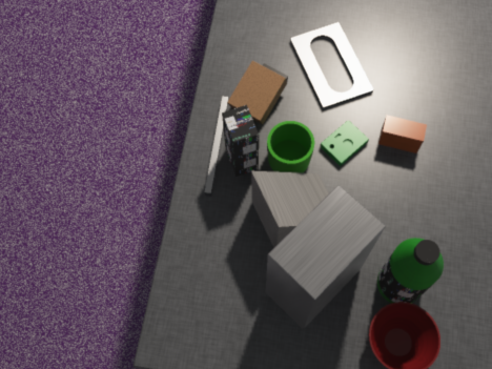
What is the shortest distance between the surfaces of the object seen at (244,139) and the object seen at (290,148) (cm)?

1.7

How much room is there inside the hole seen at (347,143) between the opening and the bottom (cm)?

0.3

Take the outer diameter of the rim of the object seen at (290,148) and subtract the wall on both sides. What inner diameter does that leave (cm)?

6.4

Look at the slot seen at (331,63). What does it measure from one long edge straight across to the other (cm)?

4.6

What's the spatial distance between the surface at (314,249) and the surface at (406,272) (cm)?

14.7

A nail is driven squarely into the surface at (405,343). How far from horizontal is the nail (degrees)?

89

